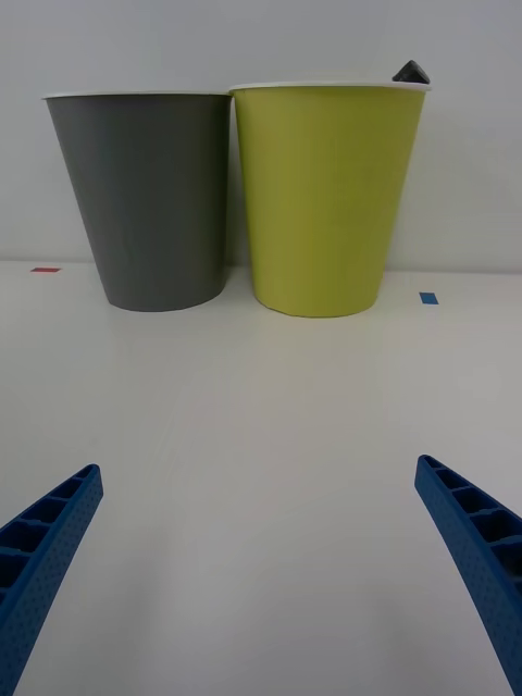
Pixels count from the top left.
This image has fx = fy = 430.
Operator: How long would a straight line from point (143, 134) to the gray bin seen at (148, 196) be?
(A) 0.034 metres
(B) 0.059 metres
(C) 0.020 metres
(D) 0.103 metres
Robot: (B) 0.059 metres
Operator: What's the distance from my viewpoint to point (219, 538)?
(A) 0.238 metres
(B) 0.353 metres
Robot: (A) 0.238 metres
Operator: Please compare point (222, 121) and point (320, 87) and say which is nearer to the camera.
(A) point (222, 121)
(B) point (320, 87)
Robot: (B) point (320, 87)
